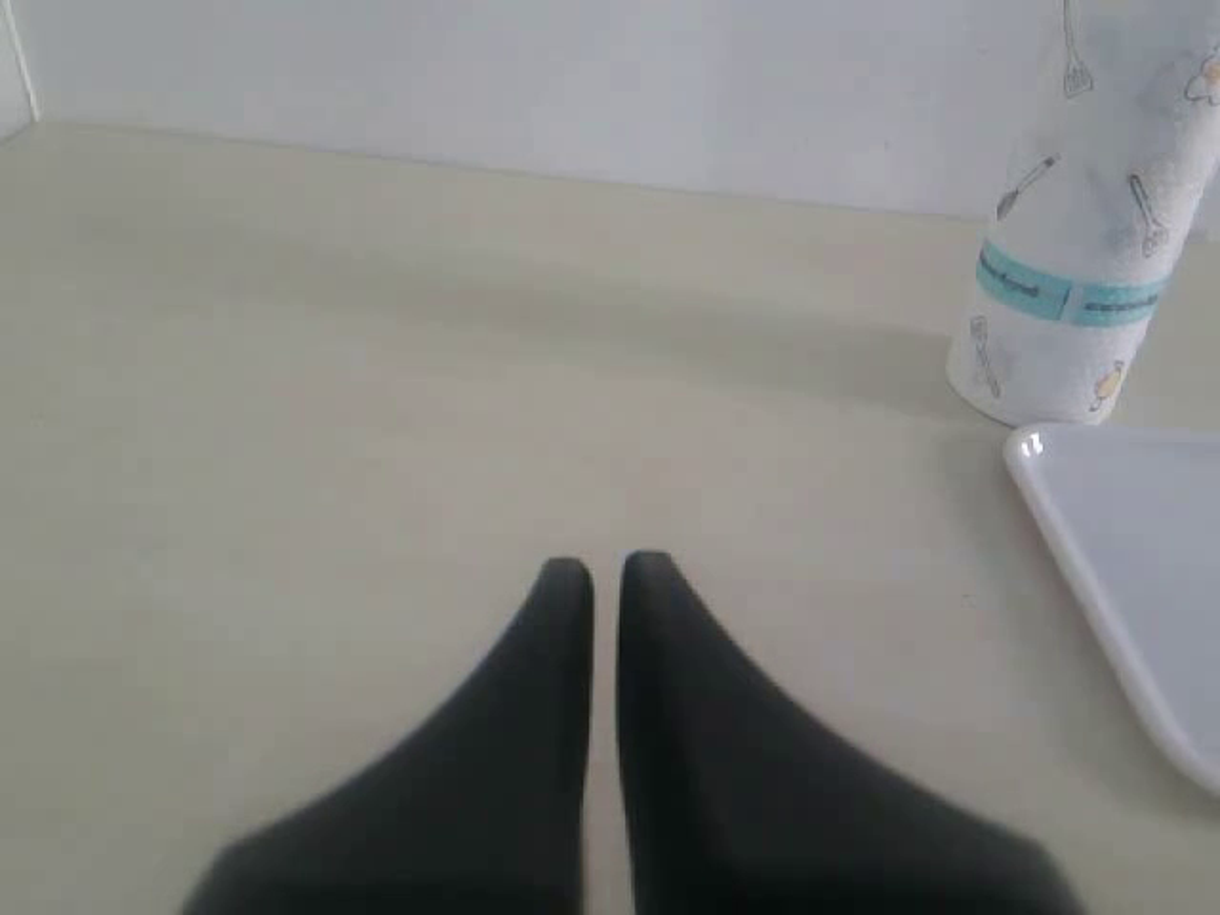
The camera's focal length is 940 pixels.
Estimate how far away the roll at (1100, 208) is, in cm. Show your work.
True span: about 7.2 cm
Edge pixels: (1017, 180), (1185, 237)
Apparent span = sqrt((1185 - 1017)^2 + (237 - 180)^2) = 177 px
Distance = focal length * true span / apparent span = 940 * 7.2 / 177 = 38.2 cm
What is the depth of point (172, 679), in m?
0.289
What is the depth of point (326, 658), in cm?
30.0
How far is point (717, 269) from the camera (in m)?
0.546
